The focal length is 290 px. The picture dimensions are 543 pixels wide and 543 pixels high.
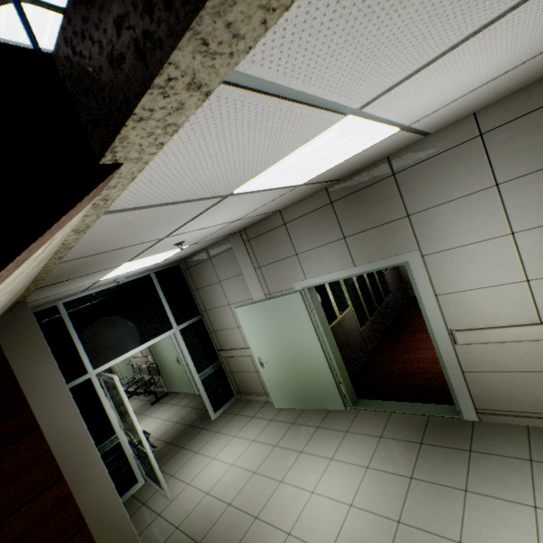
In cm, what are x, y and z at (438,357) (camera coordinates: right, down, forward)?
(205, 104, 353)

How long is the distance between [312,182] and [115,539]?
3958 mm

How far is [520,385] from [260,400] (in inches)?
169

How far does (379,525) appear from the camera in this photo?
2.74 metres

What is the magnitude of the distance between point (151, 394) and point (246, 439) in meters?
5.26

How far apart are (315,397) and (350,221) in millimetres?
2964

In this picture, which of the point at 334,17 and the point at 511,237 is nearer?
the point at 334,17

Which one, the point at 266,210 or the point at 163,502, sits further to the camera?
the point at 163,502

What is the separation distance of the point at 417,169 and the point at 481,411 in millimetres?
2924

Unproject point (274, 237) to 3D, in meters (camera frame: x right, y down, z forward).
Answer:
(0.04, -0.54, 4.50)

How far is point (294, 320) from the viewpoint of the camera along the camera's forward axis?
15.0 feet

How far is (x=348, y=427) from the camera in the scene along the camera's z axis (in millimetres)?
4185

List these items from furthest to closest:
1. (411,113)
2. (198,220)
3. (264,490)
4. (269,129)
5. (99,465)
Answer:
(264,490) → (99,465) → (198,220) → (411,113) → (269,129)

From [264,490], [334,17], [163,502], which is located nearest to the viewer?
[334,17]

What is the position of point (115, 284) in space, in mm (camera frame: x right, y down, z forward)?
(-2786, 221, 5133)

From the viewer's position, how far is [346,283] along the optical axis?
5.83m

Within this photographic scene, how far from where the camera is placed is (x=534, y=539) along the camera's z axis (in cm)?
222

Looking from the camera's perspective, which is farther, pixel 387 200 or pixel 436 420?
pixel 436 420

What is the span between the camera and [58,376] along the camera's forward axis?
2.70 meters

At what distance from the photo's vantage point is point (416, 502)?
2.81 metres

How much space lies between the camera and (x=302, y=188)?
3.07m

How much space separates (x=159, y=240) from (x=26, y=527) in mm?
2623

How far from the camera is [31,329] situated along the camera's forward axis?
264 centimetres
